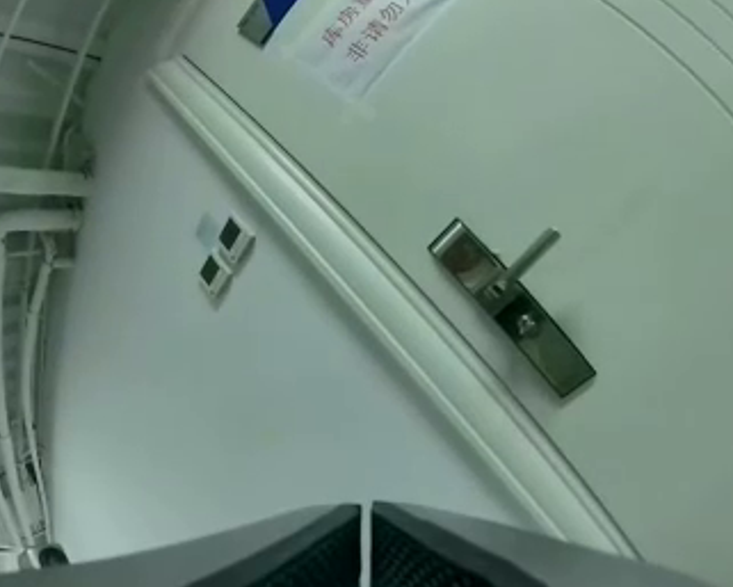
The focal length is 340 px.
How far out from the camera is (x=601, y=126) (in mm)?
428

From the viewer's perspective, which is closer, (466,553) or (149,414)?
(466,553)

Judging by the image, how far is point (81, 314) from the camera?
1106 mm

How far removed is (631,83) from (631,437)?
54.5 centimetres

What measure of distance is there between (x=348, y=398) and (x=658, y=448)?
564 millimetres

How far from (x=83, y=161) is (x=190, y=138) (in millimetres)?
583

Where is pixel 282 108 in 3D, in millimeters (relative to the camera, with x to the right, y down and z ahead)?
(-166, -370, 646)

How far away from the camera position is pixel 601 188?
1.443 feet

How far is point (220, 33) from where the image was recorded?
700 mm

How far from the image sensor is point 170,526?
101.7 centimetres

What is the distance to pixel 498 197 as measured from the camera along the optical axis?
505 millimetres

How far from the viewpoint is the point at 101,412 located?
3.680 ft

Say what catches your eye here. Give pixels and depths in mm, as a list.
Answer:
- lock plate (514, 314): 503 mm

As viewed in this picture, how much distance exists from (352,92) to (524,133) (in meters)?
0.302

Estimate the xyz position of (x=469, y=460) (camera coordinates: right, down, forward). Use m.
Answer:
(0.187, 0.298, 0.561)

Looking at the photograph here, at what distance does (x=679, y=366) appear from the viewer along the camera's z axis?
40.8 centimetres

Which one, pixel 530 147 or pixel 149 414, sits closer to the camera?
pixel 530 147

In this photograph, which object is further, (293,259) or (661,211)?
(293,259)
